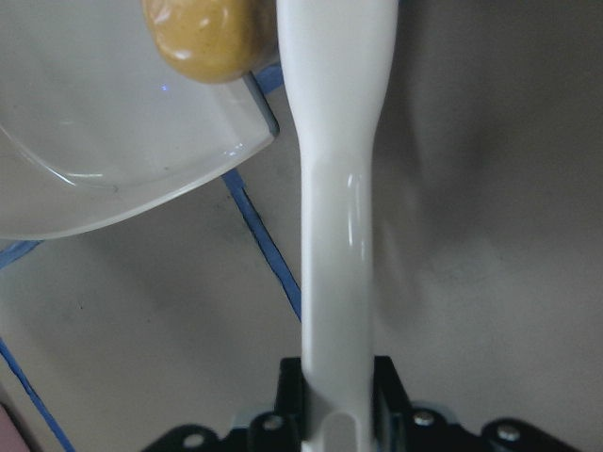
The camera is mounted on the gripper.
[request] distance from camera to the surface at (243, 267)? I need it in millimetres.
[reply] It's roughly 242 millimetres from the lens.
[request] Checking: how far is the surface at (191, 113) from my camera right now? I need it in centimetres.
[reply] I'd say 22.2 centimetres.
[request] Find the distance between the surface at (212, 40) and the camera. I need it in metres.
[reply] Estimated at 0.161 metres.
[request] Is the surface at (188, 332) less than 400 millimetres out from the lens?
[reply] Yes.
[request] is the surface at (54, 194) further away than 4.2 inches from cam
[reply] Yes.
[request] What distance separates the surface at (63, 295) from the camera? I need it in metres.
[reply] The surface at (63, 295) sits about 0.291 metres away.
